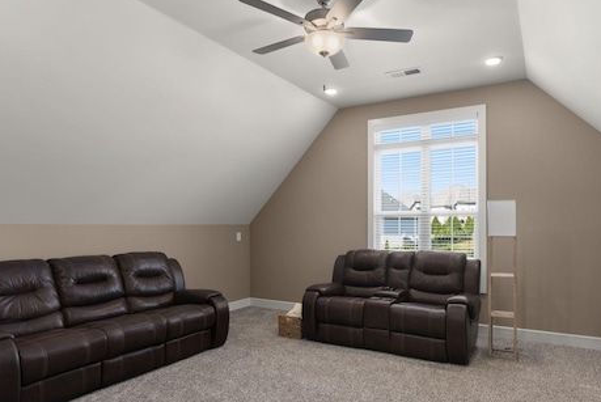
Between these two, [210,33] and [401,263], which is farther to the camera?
[401,263]

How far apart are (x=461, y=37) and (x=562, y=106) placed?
166cm

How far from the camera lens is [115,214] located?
4.84 meters

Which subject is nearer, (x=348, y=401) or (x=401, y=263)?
(x=348, y=401)

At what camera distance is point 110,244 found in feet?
16.1

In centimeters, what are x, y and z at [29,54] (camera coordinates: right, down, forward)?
(-183, -99, 308)

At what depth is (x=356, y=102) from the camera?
559 centimetres

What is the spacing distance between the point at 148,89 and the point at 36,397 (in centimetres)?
255

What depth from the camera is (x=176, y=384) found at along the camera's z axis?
3421mm

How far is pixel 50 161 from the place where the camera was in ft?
12.6

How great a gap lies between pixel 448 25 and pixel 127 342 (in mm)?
3775

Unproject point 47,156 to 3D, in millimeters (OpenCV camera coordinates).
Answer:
(-2147, -366, 3795)

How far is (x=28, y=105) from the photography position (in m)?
3.35

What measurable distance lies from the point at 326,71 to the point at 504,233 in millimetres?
2515

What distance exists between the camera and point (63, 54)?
10.5 feet

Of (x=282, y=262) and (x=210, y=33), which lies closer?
(x=210, y=33)

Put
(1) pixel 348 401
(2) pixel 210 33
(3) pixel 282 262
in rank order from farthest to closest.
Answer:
(3) pixel 282 262 → (2) pixel 210 33 → (1) pixel 348 401

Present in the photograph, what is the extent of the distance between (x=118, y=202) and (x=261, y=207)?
2.31 metres

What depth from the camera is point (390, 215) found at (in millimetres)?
5400

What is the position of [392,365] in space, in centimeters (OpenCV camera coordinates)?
(87, 156, 365)

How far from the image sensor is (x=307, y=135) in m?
5.89

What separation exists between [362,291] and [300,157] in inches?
92.1

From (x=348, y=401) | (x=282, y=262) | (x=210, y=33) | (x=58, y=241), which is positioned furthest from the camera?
(x=282, y=262)
